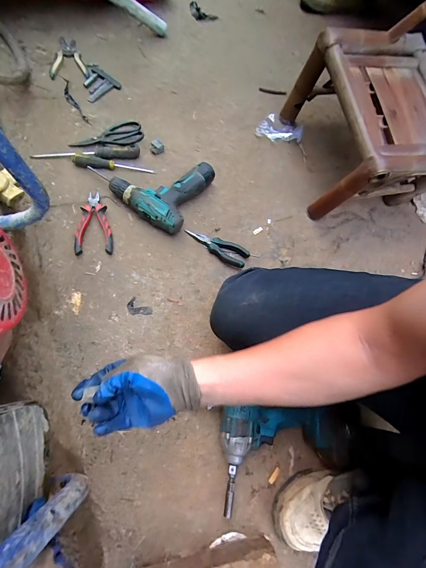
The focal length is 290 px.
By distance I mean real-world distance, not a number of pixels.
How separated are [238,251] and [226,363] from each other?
33.9 cm

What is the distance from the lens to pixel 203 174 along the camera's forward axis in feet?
2.068

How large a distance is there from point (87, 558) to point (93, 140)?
28.63 inches

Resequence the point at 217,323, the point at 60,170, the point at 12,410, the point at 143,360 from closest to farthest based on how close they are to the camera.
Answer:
the point at 12,410 → the point at 143,360 → the point at 217,323 → the point at 60,170

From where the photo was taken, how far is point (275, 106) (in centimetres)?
69.5

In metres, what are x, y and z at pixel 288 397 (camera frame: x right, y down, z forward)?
(0.085, 0.128, 0.337)

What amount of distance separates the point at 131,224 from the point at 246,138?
34.2 centimetres

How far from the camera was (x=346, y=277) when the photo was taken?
43.0cm

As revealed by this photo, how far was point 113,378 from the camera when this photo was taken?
0.345 metres

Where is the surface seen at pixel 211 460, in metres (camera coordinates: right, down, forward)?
(-0.003, 0.310, 0.521)

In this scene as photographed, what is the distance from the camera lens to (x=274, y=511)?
499mm

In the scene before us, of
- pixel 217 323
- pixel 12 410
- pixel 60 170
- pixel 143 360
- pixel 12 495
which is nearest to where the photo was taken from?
pixel 12 495

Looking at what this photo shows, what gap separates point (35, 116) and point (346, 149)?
700 mm

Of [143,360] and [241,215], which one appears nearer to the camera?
[143,360]

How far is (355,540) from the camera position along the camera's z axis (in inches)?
11.70

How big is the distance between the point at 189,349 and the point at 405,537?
1.290 ft

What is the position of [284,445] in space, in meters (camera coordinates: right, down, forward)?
(0.132, 0.301, 0.559)

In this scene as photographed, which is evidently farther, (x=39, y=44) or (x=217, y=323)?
(x=39, y=44)

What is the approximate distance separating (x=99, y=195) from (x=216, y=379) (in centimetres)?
47.5

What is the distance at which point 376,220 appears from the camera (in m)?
0.717

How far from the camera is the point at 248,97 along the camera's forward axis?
671 mm

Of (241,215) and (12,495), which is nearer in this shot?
(12,495)

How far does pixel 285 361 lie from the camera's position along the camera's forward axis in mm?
340
